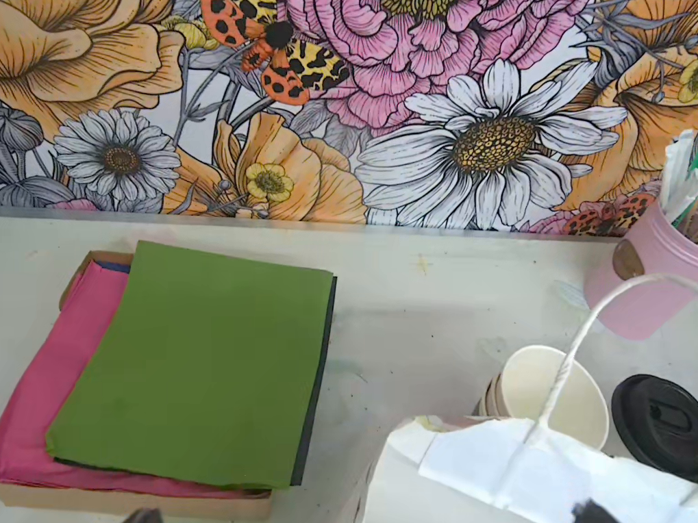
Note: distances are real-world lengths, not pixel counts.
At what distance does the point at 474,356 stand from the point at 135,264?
14.82 inches

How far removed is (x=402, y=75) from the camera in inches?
19.95

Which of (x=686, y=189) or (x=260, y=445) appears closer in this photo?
(x=260, y=445)

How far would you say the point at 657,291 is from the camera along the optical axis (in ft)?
1.74

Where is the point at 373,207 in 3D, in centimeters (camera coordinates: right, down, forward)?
(3.6, -7.0, 64.2)

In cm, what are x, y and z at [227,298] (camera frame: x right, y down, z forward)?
(-11.7, 3.4, 45.2)

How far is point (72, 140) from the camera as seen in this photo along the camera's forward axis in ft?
1.73

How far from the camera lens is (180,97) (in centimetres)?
50.4

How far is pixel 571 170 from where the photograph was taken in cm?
63.0

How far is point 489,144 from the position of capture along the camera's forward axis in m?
0.58

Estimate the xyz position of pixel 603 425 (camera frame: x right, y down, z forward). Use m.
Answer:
(0.196, 0.118, 0.343)

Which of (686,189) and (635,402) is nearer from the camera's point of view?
(635,402)

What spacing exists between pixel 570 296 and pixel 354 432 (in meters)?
0.36

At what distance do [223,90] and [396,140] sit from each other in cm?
20.4

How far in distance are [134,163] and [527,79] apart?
0.47m

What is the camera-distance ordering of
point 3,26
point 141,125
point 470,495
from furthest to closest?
point 141,125, point 3,26, point 470,495

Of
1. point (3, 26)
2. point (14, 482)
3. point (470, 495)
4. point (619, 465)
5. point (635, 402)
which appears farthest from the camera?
point (3, 26)

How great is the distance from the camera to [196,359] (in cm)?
41.9

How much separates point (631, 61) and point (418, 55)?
0.827 feet

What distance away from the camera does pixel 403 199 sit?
25.03 inches

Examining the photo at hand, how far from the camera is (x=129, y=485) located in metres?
0.35

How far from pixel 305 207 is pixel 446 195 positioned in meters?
0.19
